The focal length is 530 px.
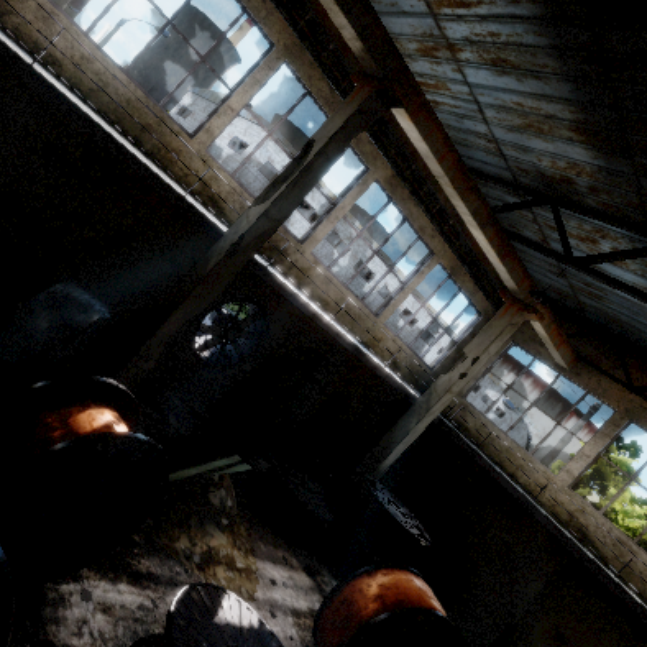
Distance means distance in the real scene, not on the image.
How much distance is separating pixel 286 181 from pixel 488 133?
547 cm

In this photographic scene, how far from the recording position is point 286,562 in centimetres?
1096

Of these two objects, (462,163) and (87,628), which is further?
(462,163)

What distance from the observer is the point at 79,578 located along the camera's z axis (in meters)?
6.32

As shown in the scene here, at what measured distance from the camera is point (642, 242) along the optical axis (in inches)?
451

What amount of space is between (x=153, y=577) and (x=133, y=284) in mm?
6190

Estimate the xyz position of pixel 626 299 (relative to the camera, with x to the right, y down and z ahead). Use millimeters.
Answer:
(7807, -744, 14595)

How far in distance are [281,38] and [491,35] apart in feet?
13.7

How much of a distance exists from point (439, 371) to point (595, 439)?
5.02 m

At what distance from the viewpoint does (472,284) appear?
17948 mm

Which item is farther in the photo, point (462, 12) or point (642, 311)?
point (642, 311)

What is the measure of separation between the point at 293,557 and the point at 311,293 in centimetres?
634

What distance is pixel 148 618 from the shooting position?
6.77 meters

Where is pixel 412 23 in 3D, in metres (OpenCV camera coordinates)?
(1.75, -5.92, 9.90)

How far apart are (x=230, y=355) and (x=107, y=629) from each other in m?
8.23

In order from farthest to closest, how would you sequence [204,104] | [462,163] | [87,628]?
[204,104] → [462,163] → [87,628]

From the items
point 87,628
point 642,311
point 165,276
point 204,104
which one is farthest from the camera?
point 204,104

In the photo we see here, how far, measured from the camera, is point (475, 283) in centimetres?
1794

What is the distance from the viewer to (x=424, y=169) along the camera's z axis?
14244 millimetres

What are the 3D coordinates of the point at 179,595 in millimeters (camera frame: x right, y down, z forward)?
(-1603, 2924, 6026)

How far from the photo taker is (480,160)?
13182 mm

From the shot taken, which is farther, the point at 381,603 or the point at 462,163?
the point at 462,163

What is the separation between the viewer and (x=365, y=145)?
1280 cm
